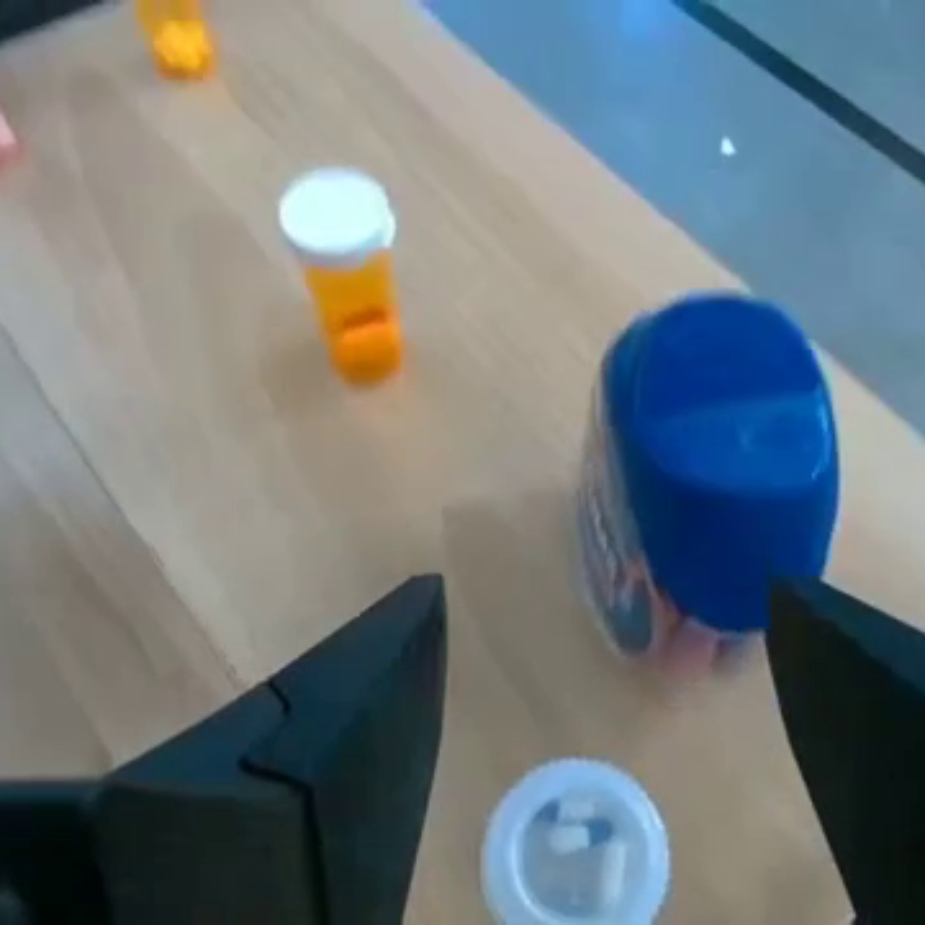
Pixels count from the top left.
> How wide is the orange bottle at (x=337, y=222) from the gripper's point of view, in mm?
22 millimetres
> Compute the norm of the vector from the orange bottle at (x=337, y=222) to the blue bottle at (x=710, y=463). (Unit: mm)
112 millimetres
> Could you estimate how far the blue bottle at (x=710, y=463) is from the camera, in mm?
142 millimetres
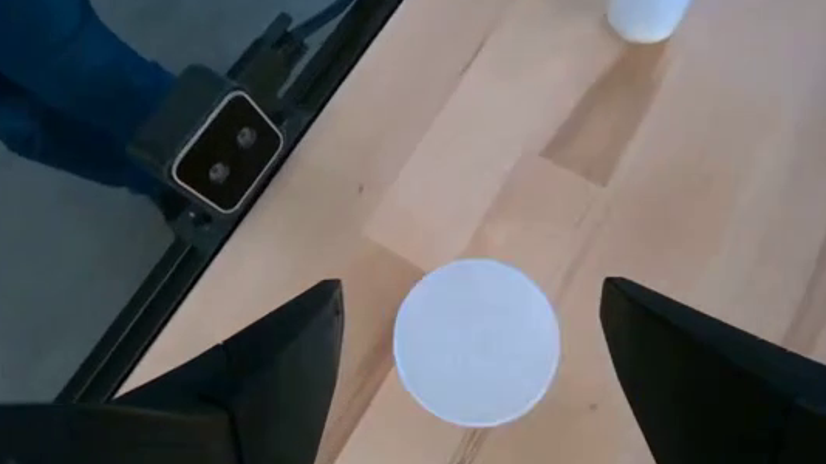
> How wide is the white cap at (x=475, y=325) from the gripper's point of view, in mm?
44 millimetres
> Could you estimate how far the white cap at (x=475, y=325) is from the camera, in mm?
136 millimetres
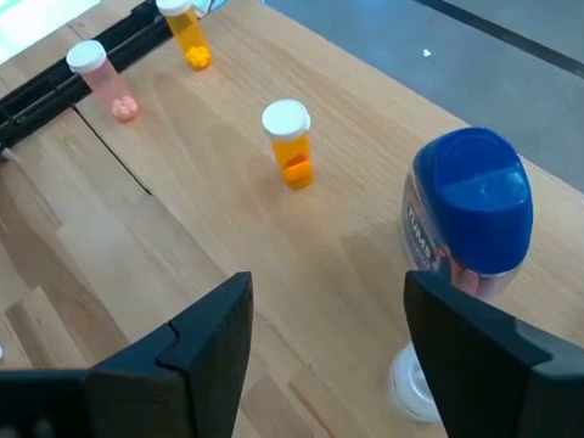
> How wide is the pink bottle at (x=88, y=62) from the gripper's point of view, in mm?
24 millimetres
> Could you estimate how far the pink bottle at (x=88, y=62) is from the camera, in mm?
273 millimetres
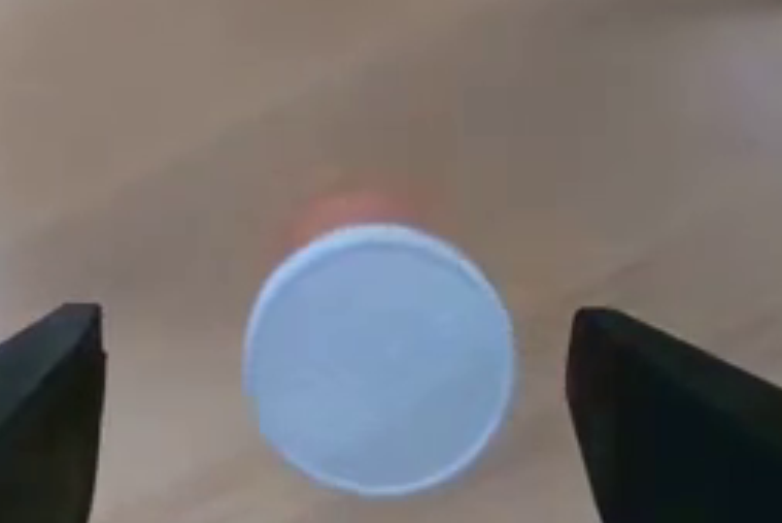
> Could you estimate how far the white cap at (x=378, y=329) is from the camera, in mm?
96 millimetres
